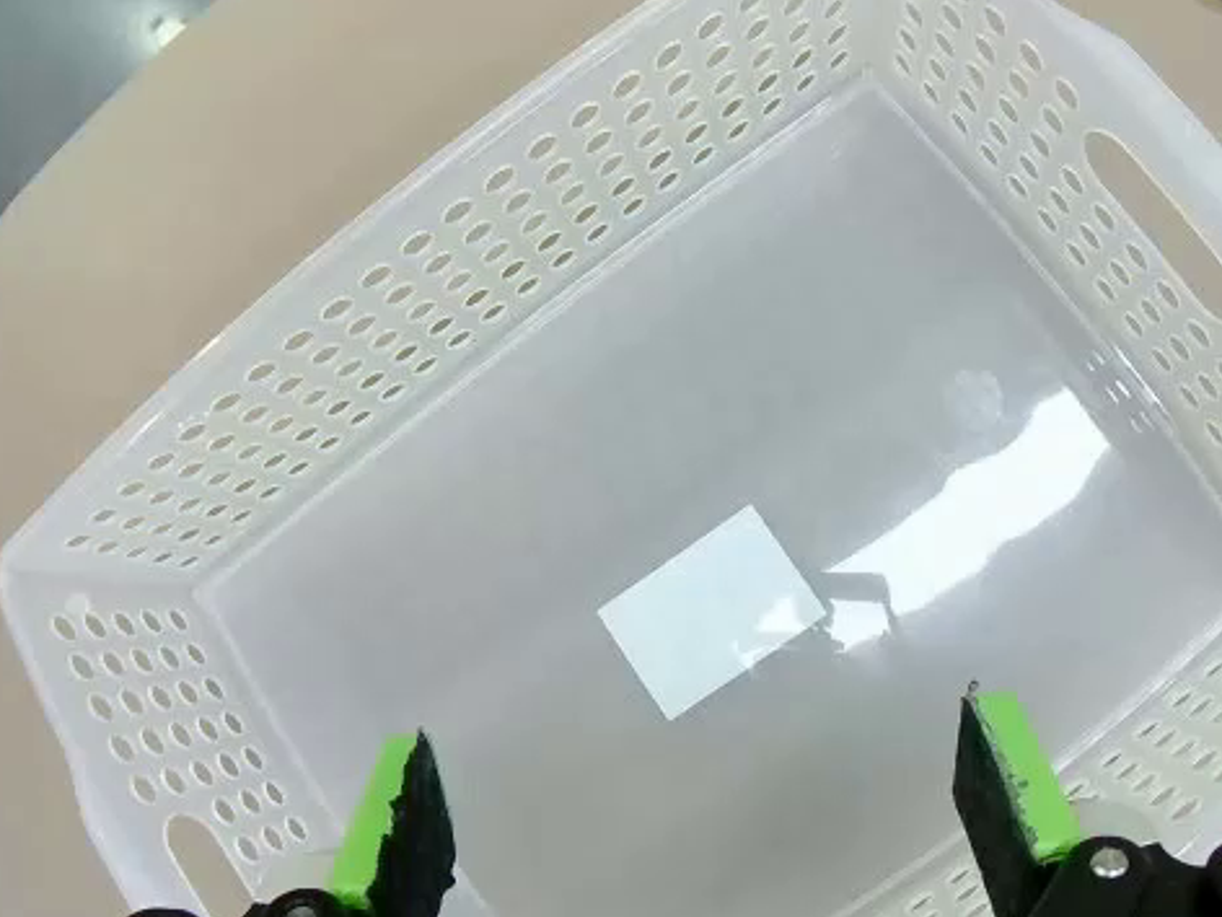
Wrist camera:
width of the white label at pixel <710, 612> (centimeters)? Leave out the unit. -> 3.5
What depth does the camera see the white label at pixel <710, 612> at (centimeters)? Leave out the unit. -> 24.4
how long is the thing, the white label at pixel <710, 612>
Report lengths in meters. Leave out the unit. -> 0.050
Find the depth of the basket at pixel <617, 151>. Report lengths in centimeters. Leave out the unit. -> 22.0
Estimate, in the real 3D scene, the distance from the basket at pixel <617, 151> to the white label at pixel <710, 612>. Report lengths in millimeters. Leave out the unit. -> 120
